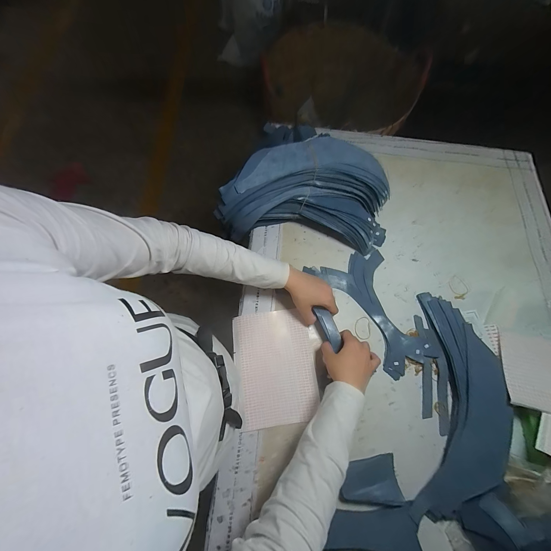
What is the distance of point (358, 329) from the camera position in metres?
0.51

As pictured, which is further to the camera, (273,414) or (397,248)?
(397,248)

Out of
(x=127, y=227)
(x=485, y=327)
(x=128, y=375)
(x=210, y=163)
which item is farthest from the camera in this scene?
(x=210, y=163)

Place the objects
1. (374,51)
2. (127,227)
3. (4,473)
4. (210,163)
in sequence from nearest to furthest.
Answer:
(4,473) → (127,227) → (374,51) → (210,163)

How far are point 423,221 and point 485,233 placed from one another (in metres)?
0.14

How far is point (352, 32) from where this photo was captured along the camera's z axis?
1.24 meters

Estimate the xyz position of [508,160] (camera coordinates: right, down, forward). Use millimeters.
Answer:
(624, -308, 675)

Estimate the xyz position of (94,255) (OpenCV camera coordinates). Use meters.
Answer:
(-0.181, -0.020, 0.252)

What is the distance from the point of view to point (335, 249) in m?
0.57

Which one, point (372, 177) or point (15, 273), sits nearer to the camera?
point (15, 273)

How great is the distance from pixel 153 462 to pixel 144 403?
3.9 cm

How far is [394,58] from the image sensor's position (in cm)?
129.0

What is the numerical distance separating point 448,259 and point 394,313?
0.19 m

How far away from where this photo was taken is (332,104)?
4.952 ft

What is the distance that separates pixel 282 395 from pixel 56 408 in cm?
38.2

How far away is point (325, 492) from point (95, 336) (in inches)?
11.93

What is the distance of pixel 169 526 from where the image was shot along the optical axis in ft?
0.55

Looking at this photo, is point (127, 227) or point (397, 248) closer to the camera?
point (127, 227)

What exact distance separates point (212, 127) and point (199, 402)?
71.83 inches

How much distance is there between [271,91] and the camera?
1.38m

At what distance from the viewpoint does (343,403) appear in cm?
35.4

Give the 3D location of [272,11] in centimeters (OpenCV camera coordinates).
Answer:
(-1.9, -155.5, 148.3)

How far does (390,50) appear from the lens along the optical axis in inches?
50.80
